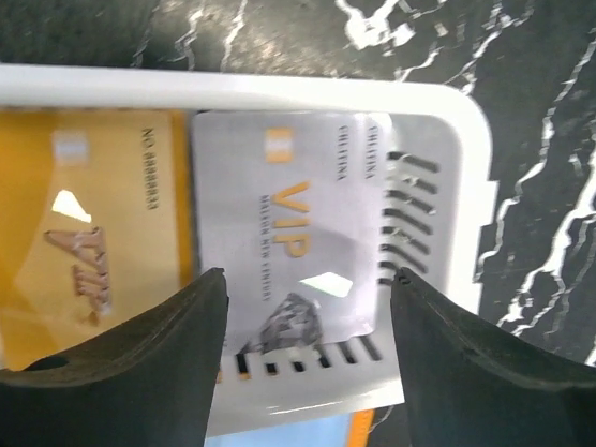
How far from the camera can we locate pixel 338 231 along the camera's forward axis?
0.163 metres

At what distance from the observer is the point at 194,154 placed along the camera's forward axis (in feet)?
0.473

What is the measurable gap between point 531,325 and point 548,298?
0.051ft

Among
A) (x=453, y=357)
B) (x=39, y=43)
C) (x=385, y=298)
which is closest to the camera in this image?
(x=453, y=357)

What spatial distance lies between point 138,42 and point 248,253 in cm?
7.5

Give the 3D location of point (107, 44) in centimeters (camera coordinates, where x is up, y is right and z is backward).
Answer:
(5.5, -5.8, -14.3)

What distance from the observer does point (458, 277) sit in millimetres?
151

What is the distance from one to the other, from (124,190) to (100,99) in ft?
0.110

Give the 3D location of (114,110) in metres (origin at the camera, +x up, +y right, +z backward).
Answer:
(0.032, -0.053, -0.134)

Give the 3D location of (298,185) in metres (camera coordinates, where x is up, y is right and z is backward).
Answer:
(0.013, 0.000, -0.155)

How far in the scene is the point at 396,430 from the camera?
0.221 meters

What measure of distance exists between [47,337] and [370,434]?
147 mm

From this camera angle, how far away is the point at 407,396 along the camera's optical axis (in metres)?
0.121

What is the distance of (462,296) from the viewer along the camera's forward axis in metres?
0.154

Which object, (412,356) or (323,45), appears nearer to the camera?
(412,356)

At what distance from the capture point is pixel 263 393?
0.157m

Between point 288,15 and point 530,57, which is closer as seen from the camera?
point 288,15

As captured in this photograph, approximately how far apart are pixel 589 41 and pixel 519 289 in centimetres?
11.0

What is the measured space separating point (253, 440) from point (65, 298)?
0.304 ft

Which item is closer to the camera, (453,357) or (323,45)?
(453,357)

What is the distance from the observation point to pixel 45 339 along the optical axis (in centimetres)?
14.9

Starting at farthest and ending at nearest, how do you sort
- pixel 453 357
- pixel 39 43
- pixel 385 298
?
pixel 385 298, pixel 39 43, pixel 453 357

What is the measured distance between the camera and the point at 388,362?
0.169 meters
